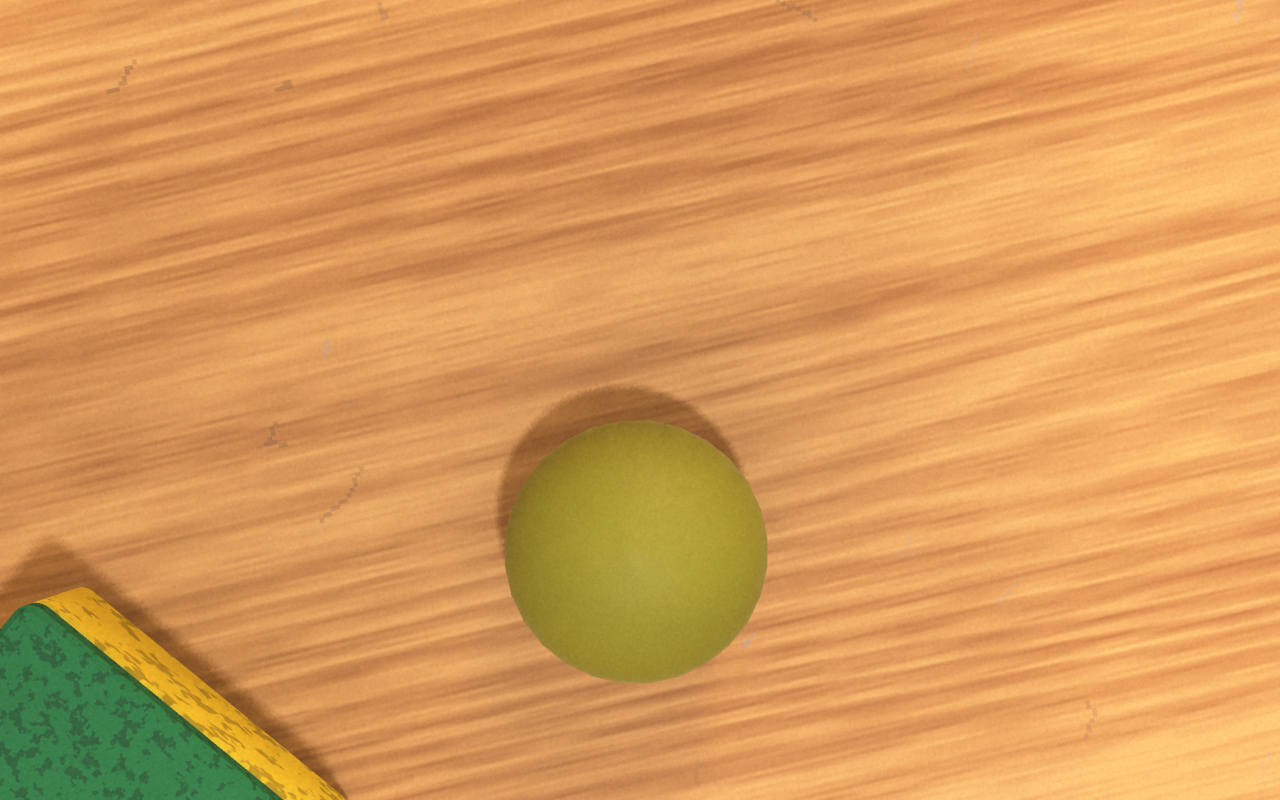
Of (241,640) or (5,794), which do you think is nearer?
(5,794)

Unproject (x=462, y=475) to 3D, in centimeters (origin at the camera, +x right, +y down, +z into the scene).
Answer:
(-2.8, 1.2, 39.0)

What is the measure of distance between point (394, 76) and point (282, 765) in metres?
0.110

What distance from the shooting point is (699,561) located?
352 mm

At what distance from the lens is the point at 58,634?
0.353 meters

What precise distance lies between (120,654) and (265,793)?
0.104 feet

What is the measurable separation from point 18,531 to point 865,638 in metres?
0.136

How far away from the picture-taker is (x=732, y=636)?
0.364 meters

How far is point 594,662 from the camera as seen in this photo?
0.359 meters

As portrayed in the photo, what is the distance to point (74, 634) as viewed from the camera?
1.165 feet

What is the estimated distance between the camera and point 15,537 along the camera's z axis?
39.0cm

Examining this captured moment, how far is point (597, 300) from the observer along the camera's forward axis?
1.278 feet

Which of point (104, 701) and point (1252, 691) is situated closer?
point (104, 701)

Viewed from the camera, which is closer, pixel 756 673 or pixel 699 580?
pixel 699 580

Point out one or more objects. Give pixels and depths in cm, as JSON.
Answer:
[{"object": "ball", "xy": [636, 551], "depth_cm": 35.0}]

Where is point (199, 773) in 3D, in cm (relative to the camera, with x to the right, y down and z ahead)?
(-6.4, 5.4, 35.3)

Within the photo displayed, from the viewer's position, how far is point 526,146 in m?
0.389

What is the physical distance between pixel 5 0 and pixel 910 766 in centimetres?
18.9
